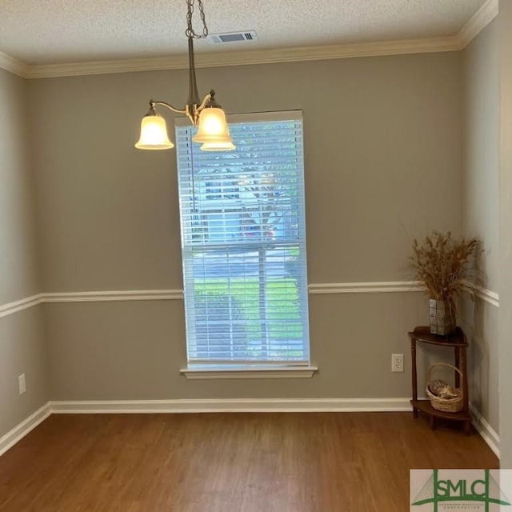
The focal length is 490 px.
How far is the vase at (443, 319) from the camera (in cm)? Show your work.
Endpoints: (442, 300), (442, 335)
Actual span: about 22.0 cm
Apparent span = 335 - 300 = 35 px
Distance = focal length * actual span / apparent span = 490 * 22.0 / 35 = 308.0 cm
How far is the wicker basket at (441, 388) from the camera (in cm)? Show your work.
Endpoints: (445, 362), (445, 412)
Actual span: about 30.3 cm
Apparent span = 412 - 362 = 50 px
Distance = focal length * actual span / apparent span = 490 * 30.3 / 50 = 296.9 cm
